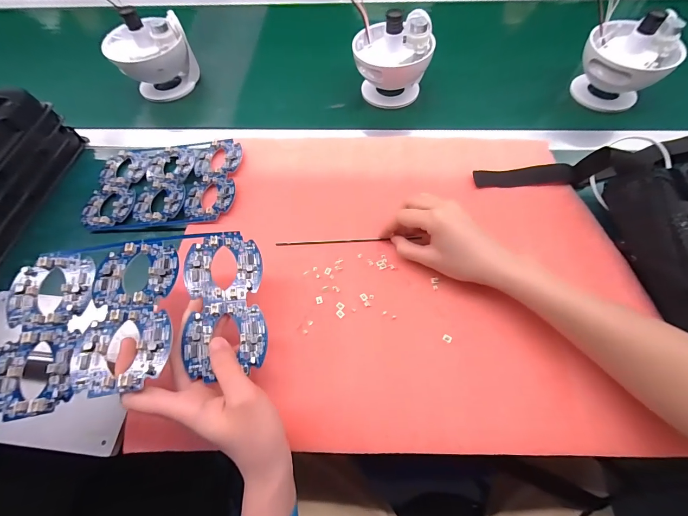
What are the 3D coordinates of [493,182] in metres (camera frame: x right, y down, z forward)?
(0.193, -0.098, 0.401)

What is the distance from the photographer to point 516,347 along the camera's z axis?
0.299 m

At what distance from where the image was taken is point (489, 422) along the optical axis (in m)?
0.282

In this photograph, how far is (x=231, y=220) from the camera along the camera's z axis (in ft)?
1.269

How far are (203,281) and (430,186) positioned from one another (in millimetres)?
295

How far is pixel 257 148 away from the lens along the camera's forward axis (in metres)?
0.439

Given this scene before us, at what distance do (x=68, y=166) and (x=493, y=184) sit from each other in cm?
59.6

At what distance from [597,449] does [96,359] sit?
404 mm

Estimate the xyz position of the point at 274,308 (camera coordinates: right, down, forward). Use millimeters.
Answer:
(-72, 52, 328)

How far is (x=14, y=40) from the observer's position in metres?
1.256

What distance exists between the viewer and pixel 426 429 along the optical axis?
281mm

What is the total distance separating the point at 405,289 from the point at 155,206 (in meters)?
0.332

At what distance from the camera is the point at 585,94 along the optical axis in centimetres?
49.4

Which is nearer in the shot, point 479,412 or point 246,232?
point 479,412

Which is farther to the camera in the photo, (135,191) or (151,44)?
(151,44)

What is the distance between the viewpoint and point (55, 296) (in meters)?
0.264

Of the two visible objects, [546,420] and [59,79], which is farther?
[59,79]

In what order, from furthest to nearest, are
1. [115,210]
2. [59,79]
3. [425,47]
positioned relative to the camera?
[59,79]
[425,47]
[115,210]

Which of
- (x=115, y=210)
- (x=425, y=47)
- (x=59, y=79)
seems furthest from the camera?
(x=59, y=79)

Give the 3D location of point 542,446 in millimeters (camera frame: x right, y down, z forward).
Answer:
(172, 163, 270)

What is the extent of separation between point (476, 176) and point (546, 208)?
0.091 meters

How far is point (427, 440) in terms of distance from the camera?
277mm

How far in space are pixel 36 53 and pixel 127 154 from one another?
4.881 feet
